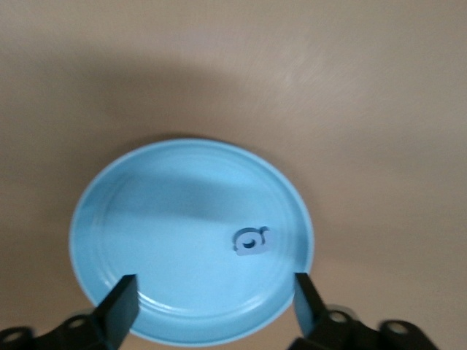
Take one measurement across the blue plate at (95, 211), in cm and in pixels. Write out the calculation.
Actual span ≈ 19.7 cm
Edge pixels: (69, 243), (313, 243)
Span in pixels = 313 - 69 = 244 px
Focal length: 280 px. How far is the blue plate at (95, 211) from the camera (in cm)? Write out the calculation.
Distance from the camera = focal length · actual span / span in pixels = 280 · 19.7 / 244 = 22.6 cm
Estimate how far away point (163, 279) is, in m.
0.259
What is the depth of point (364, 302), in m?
0.291
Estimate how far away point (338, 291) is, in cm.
28.5
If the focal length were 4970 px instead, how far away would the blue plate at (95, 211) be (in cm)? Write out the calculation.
Distance from the camera = focal length · actual span / span in pixels = 4970 · 19.7 / 244 = 401.3 cm
